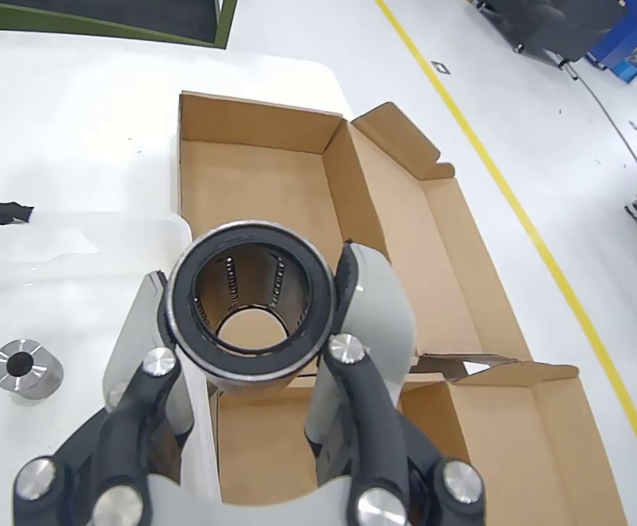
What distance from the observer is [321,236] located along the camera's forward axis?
0.445 meters

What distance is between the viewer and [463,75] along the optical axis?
7.726 ft

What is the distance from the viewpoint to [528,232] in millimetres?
1774

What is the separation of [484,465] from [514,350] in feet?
0.706

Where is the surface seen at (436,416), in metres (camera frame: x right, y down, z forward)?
(0.111, 0.146, 0.344)

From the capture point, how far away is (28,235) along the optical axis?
23.7cm

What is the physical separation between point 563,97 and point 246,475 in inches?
141.00

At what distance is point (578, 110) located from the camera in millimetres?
2897

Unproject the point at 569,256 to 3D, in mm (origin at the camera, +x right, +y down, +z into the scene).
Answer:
(1213, -34, 1830)

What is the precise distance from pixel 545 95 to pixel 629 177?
83.0 cm

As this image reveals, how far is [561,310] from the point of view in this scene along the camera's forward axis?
63.05 inches

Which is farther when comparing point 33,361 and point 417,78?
point 417,78

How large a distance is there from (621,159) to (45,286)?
361.3cm

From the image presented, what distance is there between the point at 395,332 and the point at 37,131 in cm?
46.7

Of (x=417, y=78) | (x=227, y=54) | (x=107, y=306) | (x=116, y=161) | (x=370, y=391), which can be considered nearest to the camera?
(x=370, y=391)

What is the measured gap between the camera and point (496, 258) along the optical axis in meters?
1.584

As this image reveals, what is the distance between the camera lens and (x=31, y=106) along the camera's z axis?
37.2 centimetres

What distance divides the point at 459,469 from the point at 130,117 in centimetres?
49.4

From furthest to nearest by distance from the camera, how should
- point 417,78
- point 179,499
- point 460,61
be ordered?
point 460,61 > point 417,78 > point 179,499

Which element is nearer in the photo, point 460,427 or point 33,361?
point 33,361

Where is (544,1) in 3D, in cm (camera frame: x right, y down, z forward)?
(173.8, -199.9, 279.1)

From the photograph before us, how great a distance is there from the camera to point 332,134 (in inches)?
19.15

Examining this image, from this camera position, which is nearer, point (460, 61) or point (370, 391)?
point (370, 391)
